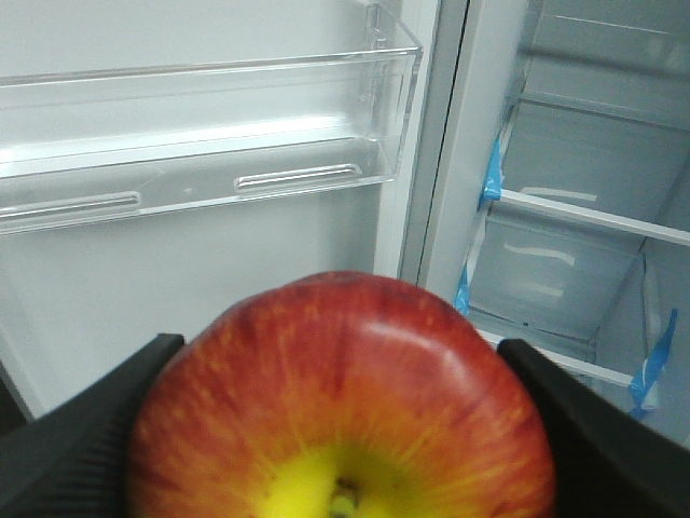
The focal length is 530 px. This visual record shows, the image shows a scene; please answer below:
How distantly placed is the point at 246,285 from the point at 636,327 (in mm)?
703

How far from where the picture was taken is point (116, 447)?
85mm

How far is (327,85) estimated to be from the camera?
1.207ft

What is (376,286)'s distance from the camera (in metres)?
0.10

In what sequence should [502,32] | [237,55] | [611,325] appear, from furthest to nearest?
[611,325], [502,32], [237,55]

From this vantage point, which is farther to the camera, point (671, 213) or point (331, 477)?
point (671, 213)

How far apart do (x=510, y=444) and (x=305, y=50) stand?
1.046 ft

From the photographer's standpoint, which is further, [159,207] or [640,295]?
[640,295]

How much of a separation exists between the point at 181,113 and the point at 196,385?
11.59 inches

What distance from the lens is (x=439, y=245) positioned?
1.842 feet

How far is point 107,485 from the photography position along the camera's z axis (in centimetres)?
8.2

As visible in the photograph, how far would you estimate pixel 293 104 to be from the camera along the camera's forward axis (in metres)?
0.37

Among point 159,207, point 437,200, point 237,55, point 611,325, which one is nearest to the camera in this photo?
point 159,207

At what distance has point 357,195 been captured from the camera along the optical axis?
43.8 cm

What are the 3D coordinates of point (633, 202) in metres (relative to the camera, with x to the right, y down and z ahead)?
(0.512, -0.065, 0.942)

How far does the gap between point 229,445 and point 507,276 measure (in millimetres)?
1100

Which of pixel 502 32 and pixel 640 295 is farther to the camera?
pixel 640 295

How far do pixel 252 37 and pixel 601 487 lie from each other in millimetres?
328

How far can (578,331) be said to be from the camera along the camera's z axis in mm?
1138

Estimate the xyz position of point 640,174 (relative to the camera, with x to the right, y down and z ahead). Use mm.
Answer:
(507, -110, 908)

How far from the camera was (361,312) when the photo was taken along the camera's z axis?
0.09 meters

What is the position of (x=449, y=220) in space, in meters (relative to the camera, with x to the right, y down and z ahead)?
(0.113, -0.020, 0.561)

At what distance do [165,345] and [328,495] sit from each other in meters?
0.04
